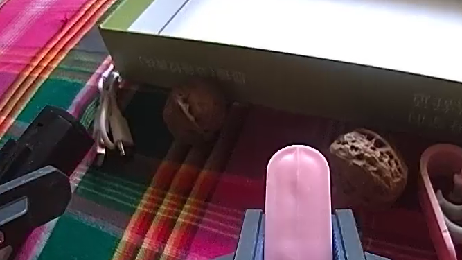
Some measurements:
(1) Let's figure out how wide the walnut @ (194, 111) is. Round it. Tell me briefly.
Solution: About 3 centimetres.
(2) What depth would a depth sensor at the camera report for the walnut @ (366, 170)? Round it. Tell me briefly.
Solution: Around 14 centimetres.
